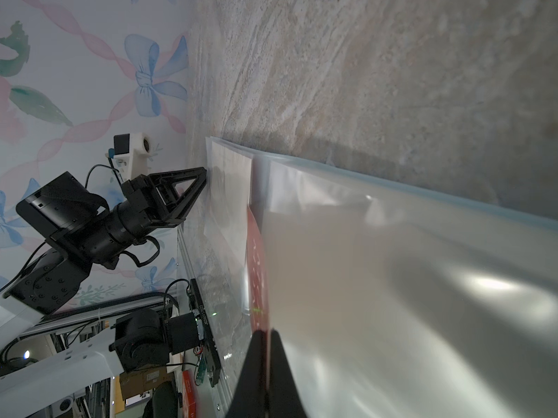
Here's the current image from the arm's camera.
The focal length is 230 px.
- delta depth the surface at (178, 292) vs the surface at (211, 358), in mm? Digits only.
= 339
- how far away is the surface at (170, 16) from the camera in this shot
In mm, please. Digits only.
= 455
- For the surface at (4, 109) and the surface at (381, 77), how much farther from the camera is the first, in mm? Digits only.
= 280
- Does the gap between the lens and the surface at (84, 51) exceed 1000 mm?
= no
